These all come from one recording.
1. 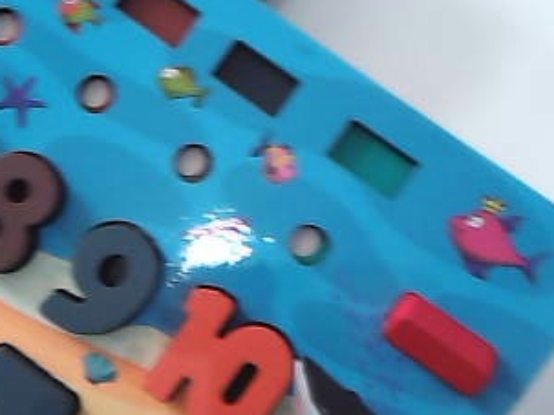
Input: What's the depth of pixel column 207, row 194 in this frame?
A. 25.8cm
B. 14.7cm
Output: A
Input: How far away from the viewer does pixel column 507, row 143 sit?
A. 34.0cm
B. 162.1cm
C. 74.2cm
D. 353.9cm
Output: A
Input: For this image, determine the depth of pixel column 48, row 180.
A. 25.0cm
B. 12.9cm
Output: A
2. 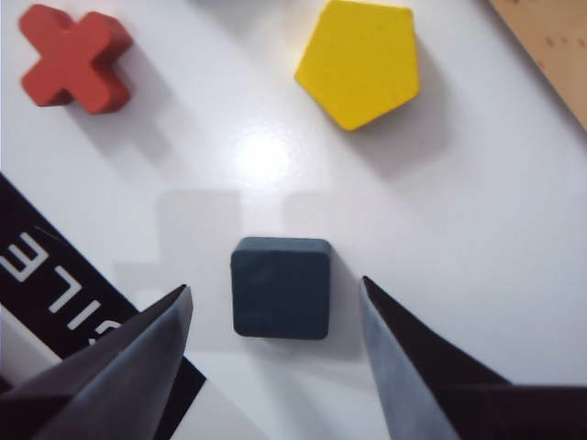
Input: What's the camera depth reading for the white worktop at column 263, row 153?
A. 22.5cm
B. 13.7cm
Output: B
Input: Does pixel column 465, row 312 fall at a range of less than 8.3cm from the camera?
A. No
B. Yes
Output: A
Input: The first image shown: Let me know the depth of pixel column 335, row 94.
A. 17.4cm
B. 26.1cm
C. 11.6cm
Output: B
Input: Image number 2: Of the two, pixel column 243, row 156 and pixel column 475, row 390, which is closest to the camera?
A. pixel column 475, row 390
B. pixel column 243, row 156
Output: A
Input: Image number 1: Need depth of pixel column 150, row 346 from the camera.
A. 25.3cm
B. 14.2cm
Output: A
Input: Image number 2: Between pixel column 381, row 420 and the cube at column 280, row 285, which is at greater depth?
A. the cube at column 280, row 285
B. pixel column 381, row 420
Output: B
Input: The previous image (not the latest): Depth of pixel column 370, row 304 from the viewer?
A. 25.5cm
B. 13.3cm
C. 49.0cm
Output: A
